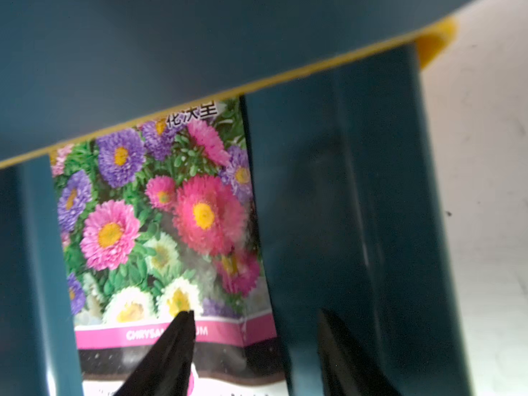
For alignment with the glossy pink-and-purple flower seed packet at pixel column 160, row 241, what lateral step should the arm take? left by 0.047 m
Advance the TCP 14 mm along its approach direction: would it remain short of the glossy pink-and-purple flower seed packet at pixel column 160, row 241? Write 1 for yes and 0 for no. 1
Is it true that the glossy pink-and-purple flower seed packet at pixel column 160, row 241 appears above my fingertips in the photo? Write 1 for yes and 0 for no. 1
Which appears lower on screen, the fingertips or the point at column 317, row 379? the point at column 317, row 379
